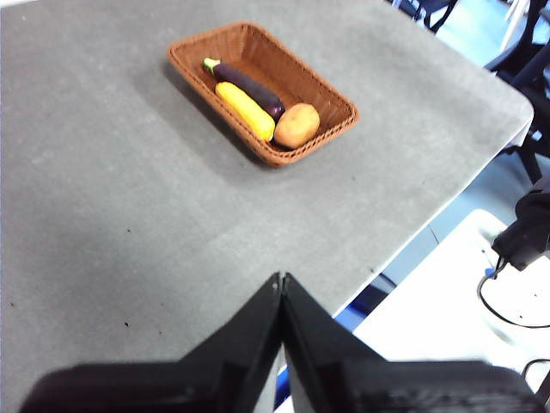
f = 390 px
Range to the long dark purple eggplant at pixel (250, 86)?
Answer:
62.4 centimetres
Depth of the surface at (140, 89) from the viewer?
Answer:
63.8 centimetres
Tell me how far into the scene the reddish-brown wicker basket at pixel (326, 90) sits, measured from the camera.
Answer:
63.4 centimetres
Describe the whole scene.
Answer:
A gray table with small dark specks fills most of the view, and a brown woven basket of produce rests near its top. A dark gripper reaches in from the bottom edge. On the right are a white surface, a black device with a cable, and part of what looks like a dark chair.
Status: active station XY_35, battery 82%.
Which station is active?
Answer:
The active station is XY_35.
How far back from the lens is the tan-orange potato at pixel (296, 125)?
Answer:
61.0 centimetres
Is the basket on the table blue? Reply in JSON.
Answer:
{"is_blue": false, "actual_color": "brown"}
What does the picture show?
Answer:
A brown basket holding an eggplant, a yellow vegetable and a potato-like item sits on a gray tabletop, with a dark gripper at the bottom edge.
